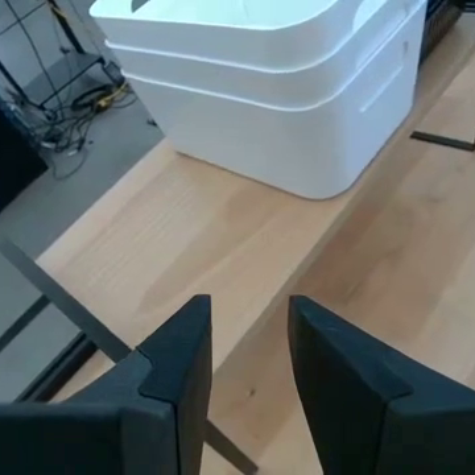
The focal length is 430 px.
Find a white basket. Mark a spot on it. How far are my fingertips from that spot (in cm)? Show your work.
Where the fingertips would meet: pixel (255, 316), depth ≈ 11.0 cm
White basket: pixel (305, 149), depth ≈ 25.5 cm
Ahead = object depth - fingertip depth = 25.5 - 11.0 = 14.5 cm
Right of the fingertips ≈ 4.3 cm
Down from the fingertips ≈ -7.4 cm
Straight-line distance = sqrt(ahead^2 + right^2 + down^2) = sqrt(14.5^2 + 4.3^2 + (-7.4)^2) = 16.8 cm
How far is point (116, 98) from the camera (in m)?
2.67
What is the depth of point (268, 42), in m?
0.21
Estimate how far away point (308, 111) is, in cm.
23.1
